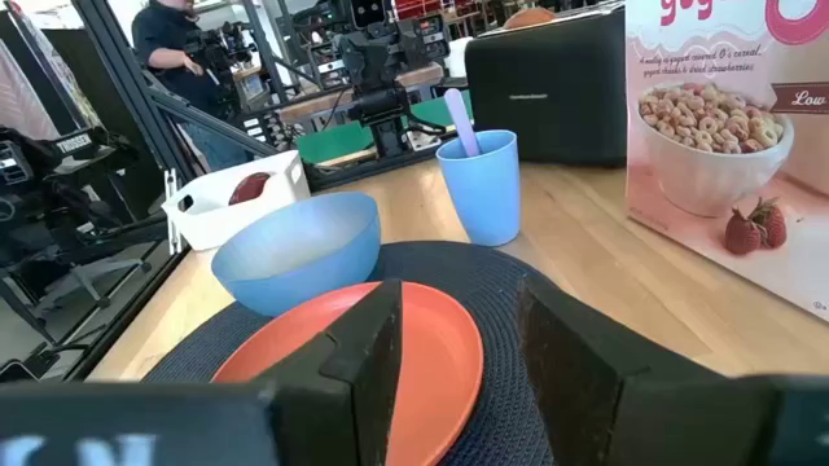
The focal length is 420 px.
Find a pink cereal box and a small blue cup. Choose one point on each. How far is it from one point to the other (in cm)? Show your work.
Pink cereal box: pixel (729, 56), depth: about 25.6 cm
Small blue cup: pixel (482, 176), depth: about 38.3 cm
Offset in the image plane: about 14.4 cm
Depth offset = 38.3 - 25.6 = 12.7 cm
Distance = sqrt(offset in the image plane^2 + depth offset^2) = sqrt(14.4^2 + 12.7^2) = 19.2 cm
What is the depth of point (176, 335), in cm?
44.8
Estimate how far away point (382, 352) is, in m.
0.078
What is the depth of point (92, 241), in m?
0.805
